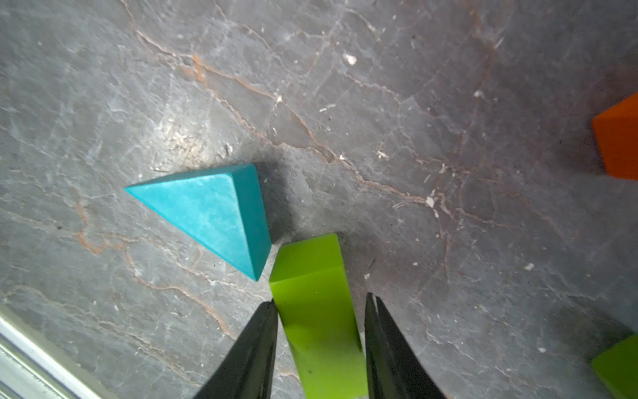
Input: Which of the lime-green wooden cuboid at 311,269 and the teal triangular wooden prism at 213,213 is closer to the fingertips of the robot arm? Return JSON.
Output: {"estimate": "lime-green wooden cuboid"}
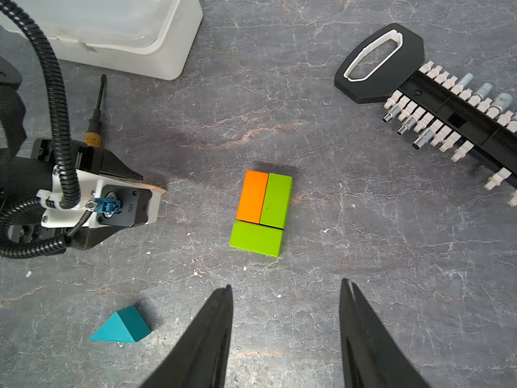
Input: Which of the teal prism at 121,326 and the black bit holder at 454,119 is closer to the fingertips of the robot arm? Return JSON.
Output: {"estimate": "teal prism"}
